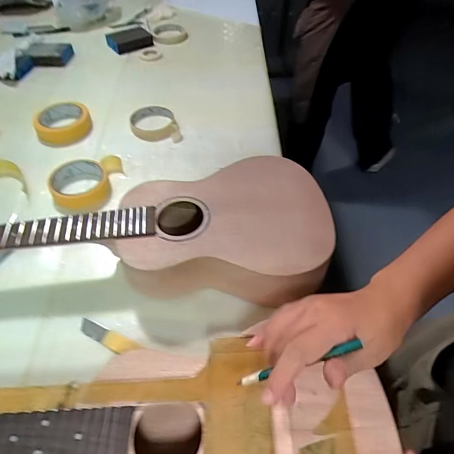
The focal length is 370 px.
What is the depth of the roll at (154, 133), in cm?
70.1
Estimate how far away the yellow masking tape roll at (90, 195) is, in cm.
60.3
